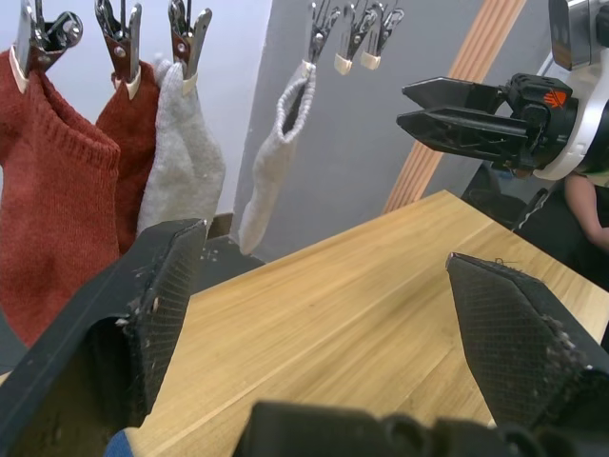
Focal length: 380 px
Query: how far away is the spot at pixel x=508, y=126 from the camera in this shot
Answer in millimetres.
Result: 225 mm
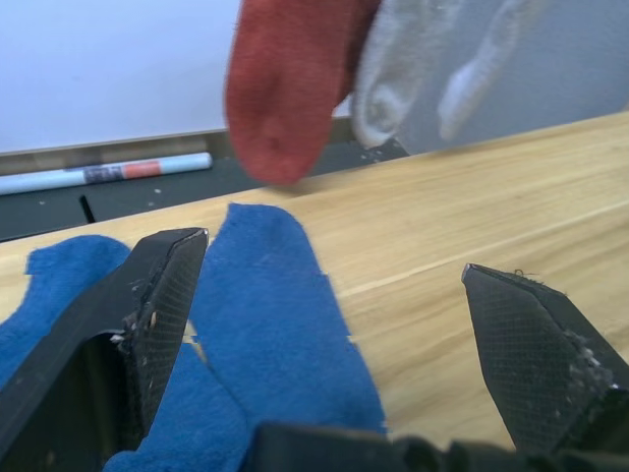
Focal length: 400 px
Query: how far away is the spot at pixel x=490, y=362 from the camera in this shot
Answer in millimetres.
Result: 94 mm
